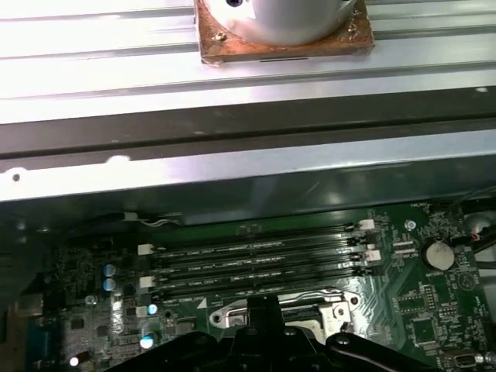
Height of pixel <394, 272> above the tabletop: 18 millimeters
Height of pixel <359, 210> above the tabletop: 21 millimeters
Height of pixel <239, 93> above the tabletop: 0 millimeters
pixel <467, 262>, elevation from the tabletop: 18 millimeters
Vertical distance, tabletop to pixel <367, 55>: 0 millimeters
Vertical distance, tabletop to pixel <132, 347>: 20 millimeters
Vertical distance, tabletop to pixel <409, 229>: 19 millimeters
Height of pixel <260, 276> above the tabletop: 21 millimeters
